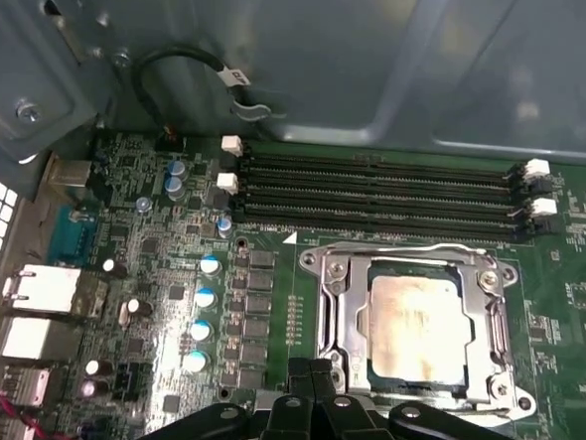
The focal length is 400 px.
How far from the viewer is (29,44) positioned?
0.12 m

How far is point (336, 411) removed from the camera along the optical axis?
0.11m

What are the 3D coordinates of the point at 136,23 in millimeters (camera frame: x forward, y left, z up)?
(143, 57, 72)

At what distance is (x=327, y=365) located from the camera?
14.4 cm

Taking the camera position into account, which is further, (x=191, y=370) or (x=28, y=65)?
(x=191, y=370)

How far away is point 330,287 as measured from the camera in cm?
17.7

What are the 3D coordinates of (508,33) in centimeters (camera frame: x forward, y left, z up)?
(13.9, -7.5, 6.5)

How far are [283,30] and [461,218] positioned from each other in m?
0.12

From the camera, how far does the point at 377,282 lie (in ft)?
0.57

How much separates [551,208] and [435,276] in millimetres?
61

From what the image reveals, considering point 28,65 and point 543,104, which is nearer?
point 28,65

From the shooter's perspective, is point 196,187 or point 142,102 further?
point 196,187

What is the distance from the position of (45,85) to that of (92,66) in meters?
0.02

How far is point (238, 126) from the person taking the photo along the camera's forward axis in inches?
7.84

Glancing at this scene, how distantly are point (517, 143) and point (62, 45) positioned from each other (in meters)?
0.20

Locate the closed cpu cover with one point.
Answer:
(492, 326)

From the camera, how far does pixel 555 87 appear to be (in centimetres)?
16.2

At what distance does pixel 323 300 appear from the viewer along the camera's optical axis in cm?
17.4
